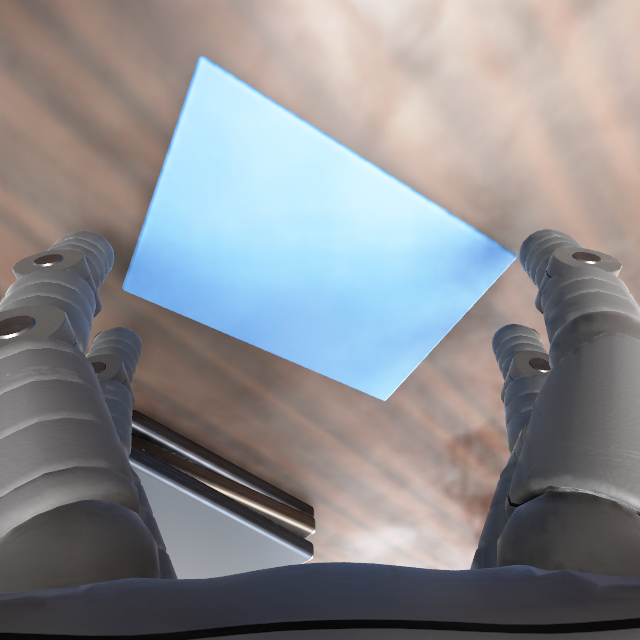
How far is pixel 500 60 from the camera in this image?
0.381ft

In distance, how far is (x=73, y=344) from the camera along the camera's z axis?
0.077 meters

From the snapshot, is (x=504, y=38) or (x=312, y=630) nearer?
(x=312, y=630)

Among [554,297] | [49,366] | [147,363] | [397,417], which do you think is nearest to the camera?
[49,366]

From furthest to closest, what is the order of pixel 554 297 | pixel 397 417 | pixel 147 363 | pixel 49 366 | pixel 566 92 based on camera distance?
pixel 397 417 → pixel 147 363 → pixel 566 92 → pixel 554 297 → pixel 49 366

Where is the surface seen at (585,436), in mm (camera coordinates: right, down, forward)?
(35, 16, 51)

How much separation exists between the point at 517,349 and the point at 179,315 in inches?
5.22

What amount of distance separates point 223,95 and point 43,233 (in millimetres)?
86

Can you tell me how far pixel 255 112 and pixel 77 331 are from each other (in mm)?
83

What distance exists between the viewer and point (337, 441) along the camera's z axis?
0.211m

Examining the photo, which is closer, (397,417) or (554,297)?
(554,297)

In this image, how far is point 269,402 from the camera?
0.194m

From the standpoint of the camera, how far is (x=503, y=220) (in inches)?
5.65

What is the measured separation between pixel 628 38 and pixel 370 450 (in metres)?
0.197

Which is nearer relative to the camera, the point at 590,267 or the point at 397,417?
the point at 590,267

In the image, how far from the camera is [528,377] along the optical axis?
0.386 ft

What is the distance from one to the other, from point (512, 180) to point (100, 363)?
152mm

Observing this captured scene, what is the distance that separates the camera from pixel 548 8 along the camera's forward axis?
0.110 meters

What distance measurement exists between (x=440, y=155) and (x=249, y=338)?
103 millimetres

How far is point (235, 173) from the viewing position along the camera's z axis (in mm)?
130

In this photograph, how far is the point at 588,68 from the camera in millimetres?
118

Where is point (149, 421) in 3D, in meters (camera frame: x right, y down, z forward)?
(-0.086, 0.051, 0.194)

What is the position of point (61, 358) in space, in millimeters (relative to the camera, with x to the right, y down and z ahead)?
(-45, 7, 67)
